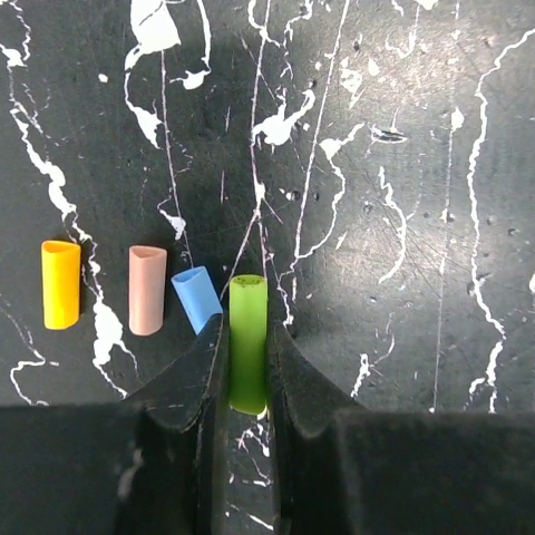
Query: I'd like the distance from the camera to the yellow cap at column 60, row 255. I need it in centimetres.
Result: 14.8
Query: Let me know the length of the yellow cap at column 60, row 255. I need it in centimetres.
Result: 3.2
